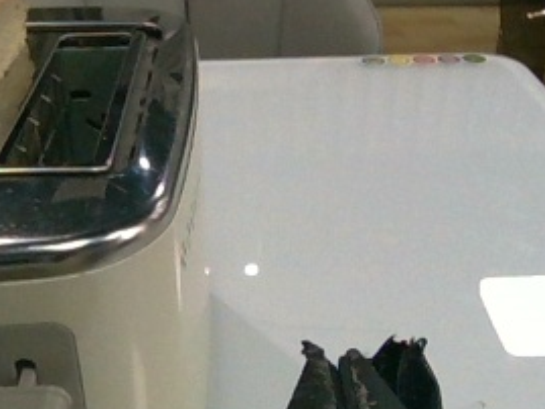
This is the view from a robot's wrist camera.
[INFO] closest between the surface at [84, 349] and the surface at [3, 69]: the surface at [84, 349]
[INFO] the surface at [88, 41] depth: 16 inches
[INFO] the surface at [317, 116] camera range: 30 inches
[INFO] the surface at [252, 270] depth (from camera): 22 inches
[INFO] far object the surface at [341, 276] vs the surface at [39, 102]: the surface at [341, 276]
